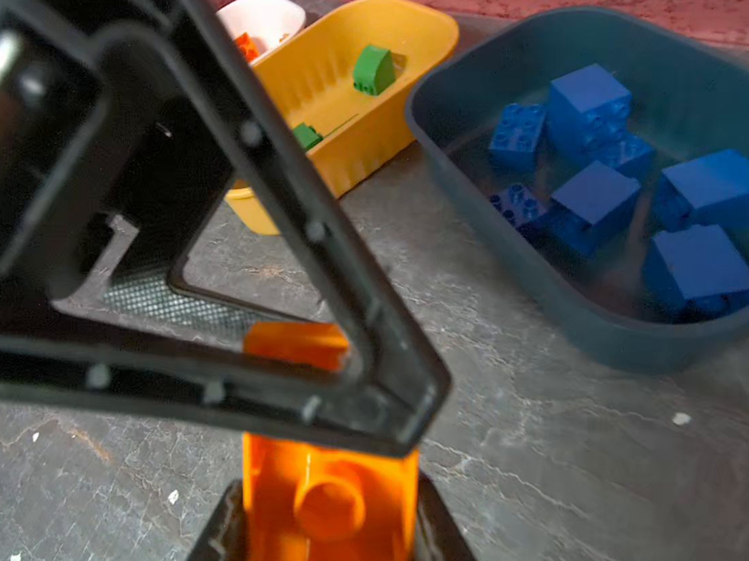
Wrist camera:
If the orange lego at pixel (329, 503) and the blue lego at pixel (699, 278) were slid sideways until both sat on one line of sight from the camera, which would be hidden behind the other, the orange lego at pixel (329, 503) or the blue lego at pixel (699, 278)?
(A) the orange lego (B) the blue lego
B
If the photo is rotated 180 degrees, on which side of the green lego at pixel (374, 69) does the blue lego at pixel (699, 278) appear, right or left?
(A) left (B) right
A
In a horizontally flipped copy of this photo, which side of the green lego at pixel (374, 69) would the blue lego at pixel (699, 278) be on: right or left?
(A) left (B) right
A
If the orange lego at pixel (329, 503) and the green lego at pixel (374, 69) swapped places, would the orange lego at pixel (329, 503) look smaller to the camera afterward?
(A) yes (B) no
A
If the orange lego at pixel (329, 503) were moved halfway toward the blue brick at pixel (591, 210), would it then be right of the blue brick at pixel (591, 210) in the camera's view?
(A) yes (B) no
B
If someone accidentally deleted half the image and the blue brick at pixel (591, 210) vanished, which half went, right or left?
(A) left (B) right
B
